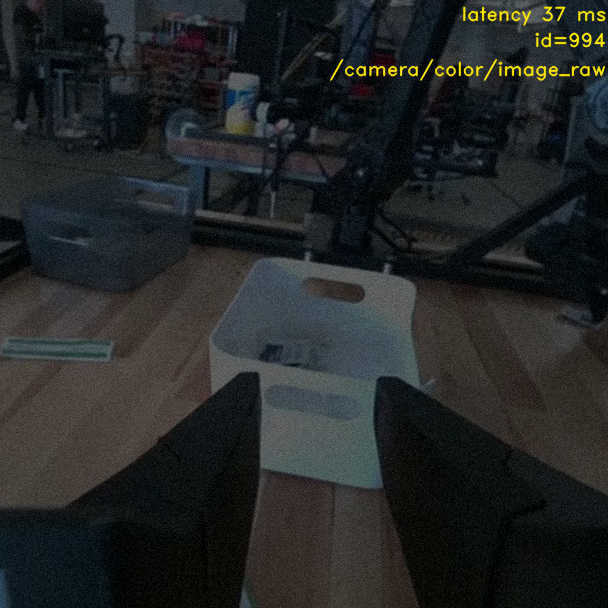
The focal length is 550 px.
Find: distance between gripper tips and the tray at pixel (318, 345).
I'd put it at 396 mm.
